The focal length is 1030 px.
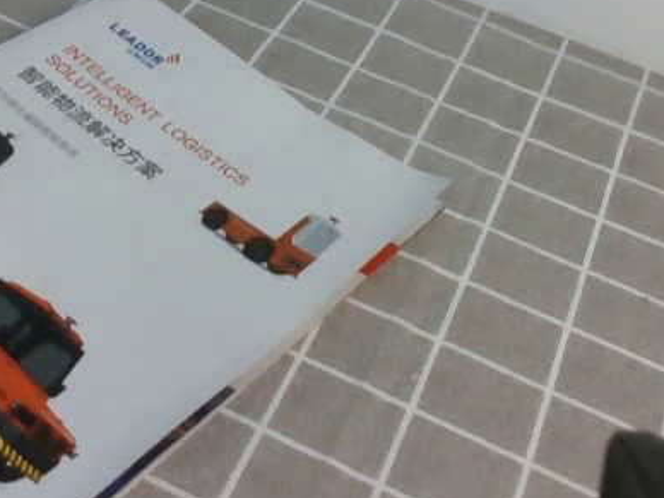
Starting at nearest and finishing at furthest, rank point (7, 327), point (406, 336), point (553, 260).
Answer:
point (7, 327) < point (406, 336) < point (553, 260)

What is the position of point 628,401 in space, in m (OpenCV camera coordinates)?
(0.124, 0.064, 0.449)

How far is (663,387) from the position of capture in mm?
459

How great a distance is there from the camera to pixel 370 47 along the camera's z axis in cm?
57.3

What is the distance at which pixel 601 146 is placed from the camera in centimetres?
56.4

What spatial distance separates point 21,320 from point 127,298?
43 millimetres

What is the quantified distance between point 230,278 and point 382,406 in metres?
0.08

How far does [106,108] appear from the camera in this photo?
0.49 m

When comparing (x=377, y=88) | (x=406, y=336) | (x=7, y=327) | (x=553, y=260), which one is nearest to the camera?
(x=7, y=327)

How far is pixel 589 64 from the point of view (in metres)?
0.61

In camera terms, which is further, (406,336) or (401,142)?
(401,142)

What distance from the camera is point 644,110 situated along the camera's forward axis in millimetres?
595

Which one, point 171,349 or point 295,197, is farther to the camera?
point 295,197

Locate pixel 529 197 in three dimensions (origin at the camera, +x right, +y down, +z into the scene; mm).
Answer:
(98, -26, 522)

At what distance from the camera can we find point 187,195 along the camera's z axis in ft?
1.52

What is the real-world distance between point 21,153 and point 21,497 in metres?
0.17

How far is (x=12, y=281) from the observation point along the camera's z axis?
1.338 feet

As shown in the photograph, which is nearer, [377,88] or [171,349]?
[171,349]

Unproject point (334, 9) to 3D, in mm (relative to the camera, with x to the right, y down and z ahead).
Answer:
(1, -136, 589)

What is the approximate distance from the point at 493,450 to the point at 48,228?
0.664 feet

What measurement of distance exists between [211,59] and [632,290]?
23.5cm

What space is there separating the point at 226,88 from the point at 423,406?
0.641 ft

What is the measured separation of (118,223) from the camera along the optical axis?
0.44 m
